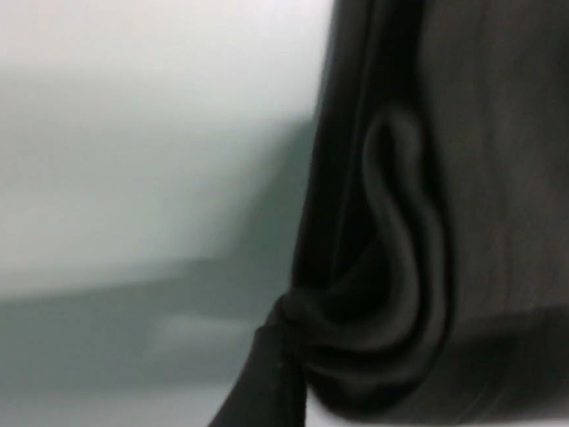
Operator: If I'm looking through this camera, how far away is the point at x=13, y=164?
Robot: around 0.130 m
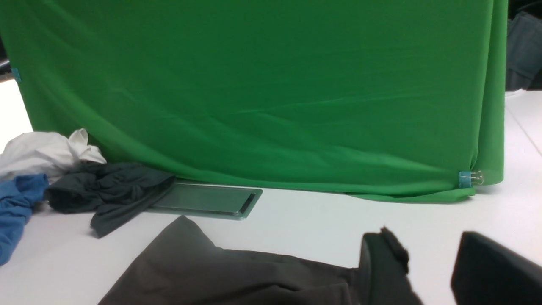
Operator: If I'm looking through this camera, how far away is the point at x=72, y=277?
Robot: around 0.629 m
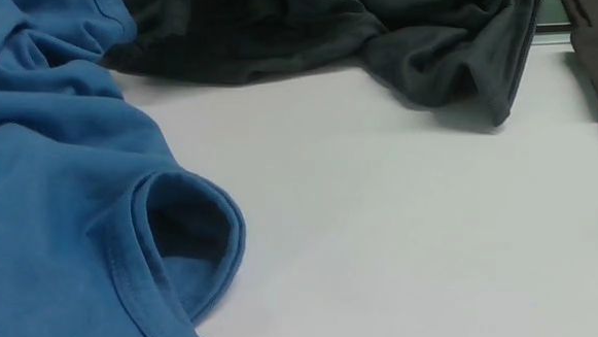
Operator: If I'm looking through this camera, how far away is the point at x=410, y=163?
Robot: around 0.434 m
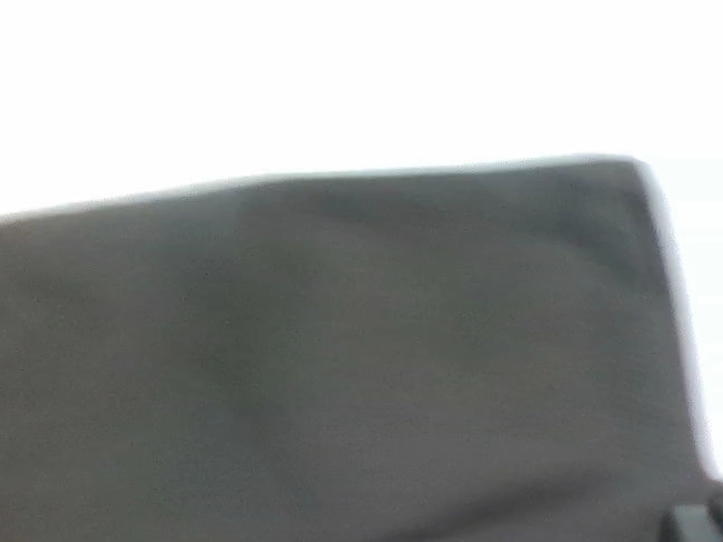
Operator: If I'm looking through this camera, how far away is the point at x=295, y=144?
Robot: around 0.277 m
